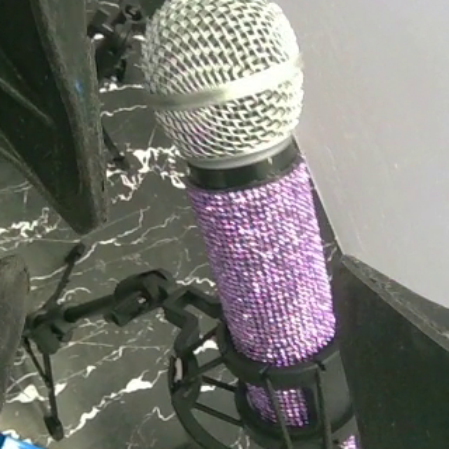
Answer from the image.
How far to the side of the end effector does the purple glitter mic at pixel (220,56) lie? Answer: Right by 12 millimeters.
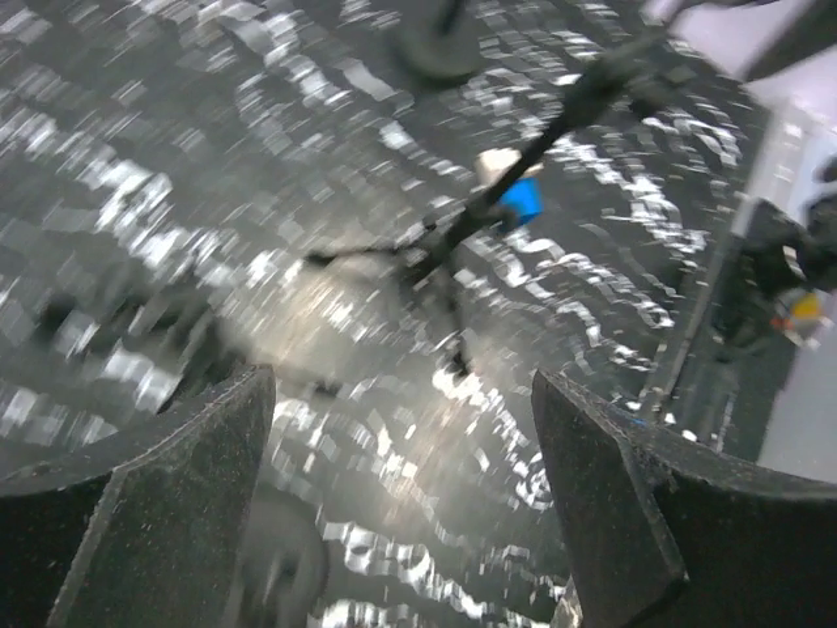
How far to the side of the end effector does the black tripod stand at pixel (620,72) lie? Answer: Right by 92 millimeters.
